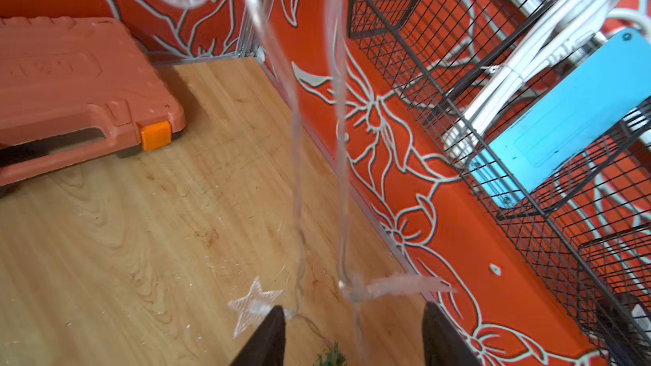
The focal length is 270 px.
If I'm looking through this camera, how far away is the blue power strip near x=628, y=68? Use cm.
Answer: It's 20.8 cm away.
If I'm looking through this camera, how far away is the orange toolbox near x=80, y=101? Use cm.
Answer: It's 31.4 cm away.
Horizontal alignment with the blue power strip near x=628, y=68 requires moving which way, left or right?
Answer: Right, no doubt.
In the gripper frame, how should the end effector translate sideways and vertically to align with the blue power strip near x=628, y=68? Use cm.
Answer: Aligning the claw with the blue power strip near x=628, y=68 in the gripper's own frame takes 21.3 cm to the right and 5.9 cm up.
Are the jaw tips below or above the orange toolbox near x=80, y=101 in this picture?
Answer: In the picture, the jaw tips are below the orange toolbox near x=80, y=101.
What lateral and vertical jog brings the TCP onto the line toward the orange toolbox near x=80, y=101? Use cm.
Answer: 32.9 cm to the left and 1.2 cm up, roughly.
